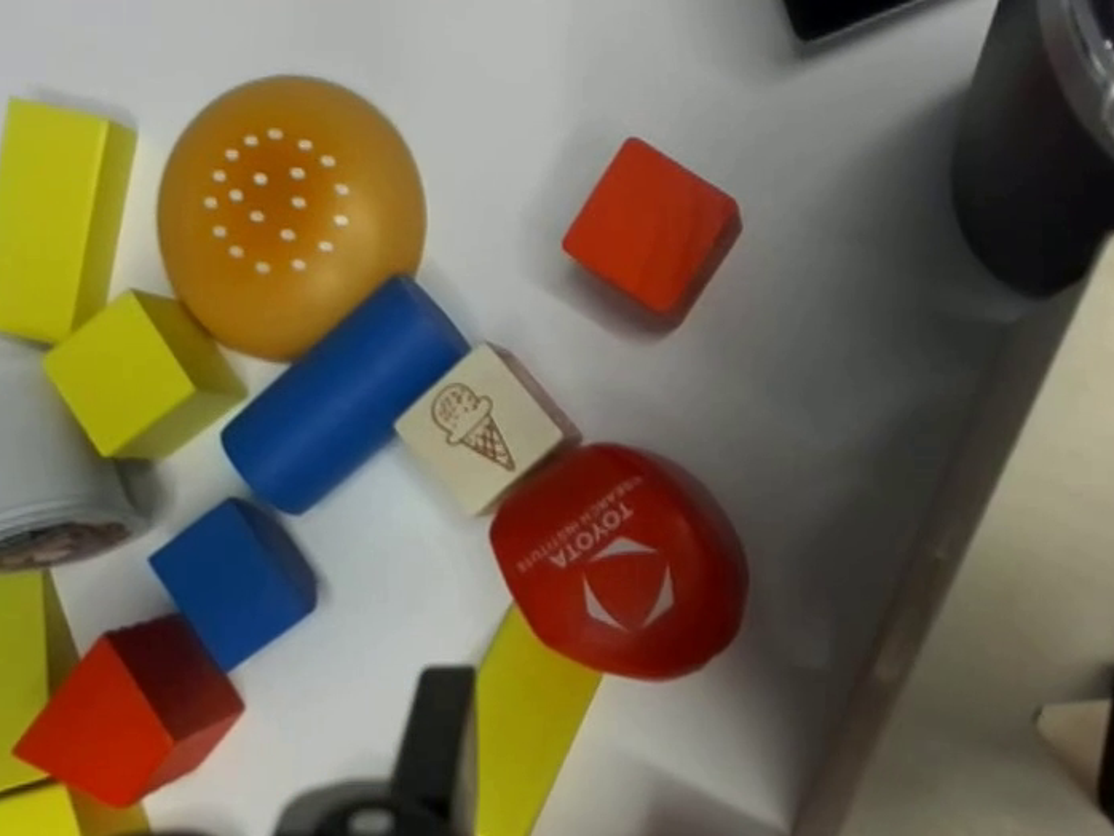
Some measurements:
Let me know whether the orange dome exceeds 10 cm in width.
Answer:
No
